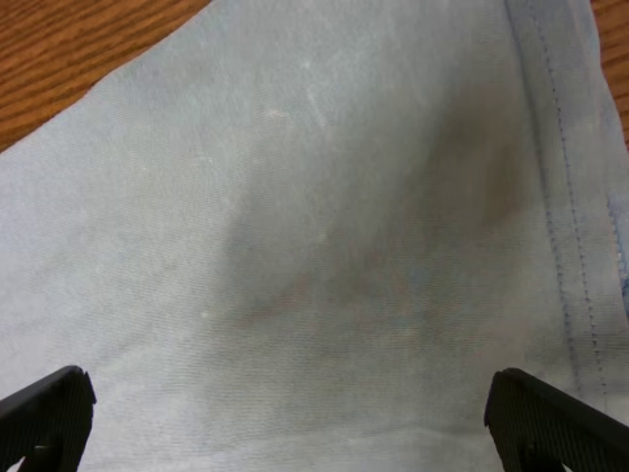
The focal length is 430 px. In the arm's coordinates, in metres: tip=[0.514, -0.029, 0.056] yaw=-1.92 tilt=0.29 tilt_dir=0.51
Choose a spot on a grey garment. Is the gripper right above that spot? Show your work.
Grey garment: pixel (315, 227)
Where the gripper would land: (327, 294)
Gap right in the image ≈ -0.004 m
Gap up in the image ≈ 0.024 m
Image right, in the arm's axes = (cos(yaw), sin(yaw)) = (cos(-1.92), sin(-1.92)) = (-0.342, -0.940)
Image up, in the arm's axes = (-sin(yaw), cos(yaw)) = (0.940, -0.342)
Move = gap right × image right + gap up × image up = -0.004 × (-0.342, -0.940) + 0.024 × (0.940, -0.342) = (0.024, -0.004) m
Target = tip + move = (0.514, -0.029) + (0.024, -0.004) = (0.538, -0.033) m
Length of the move = √(0.024² + (-0.004)²) = 0.024 m
Lined up (within 0.02 m)? 0.024 ≥ 0.02, so no
